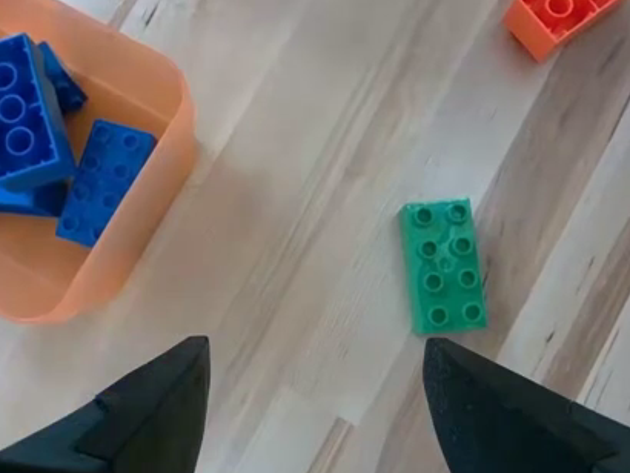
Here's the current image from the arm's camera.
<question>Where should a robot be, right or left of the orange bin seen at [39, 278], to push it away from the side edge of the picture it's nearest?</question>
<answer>Left</answer>
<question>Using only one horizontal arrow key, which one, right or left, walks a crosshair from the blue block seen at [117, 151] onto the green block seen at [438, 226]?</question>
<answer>Right</answer>
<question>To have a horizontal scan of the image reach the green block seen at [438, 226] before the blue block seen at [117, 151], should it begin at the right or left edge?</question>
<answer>Right</answer>
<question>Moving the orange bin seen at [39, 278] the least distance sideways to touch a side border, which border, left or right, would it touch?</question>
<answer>Left</answer>
